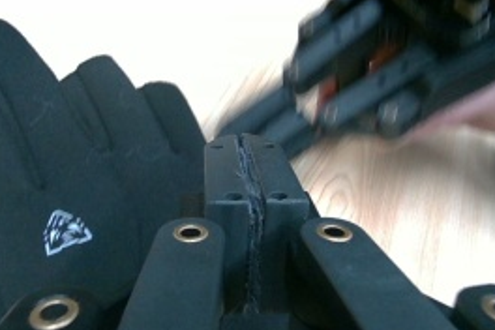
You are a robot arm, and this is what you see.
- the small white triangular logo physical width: 1.6 centimetres
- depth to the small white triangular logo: 16.3 centimetres
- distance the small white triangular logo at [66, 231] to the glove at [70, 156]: 3.6 centimetres
